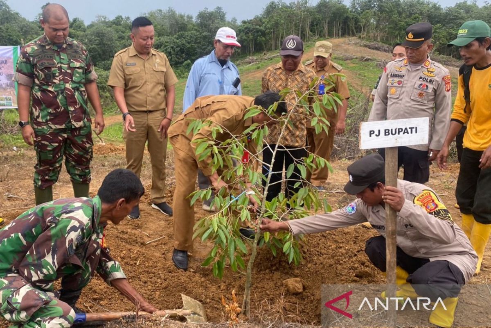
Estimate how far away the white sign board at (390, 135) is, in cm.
206.2
